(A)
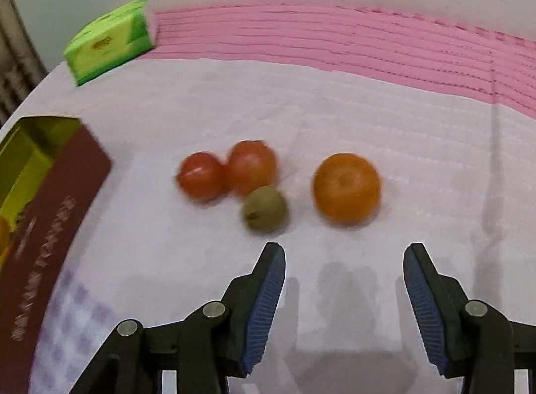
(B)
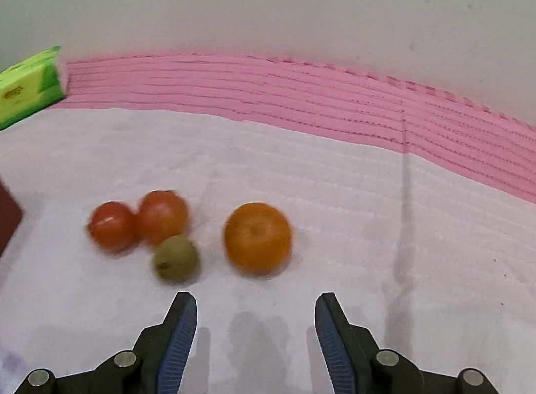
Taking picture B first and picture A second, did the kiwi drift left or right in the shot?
right
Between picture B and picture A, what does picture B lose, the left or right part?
left
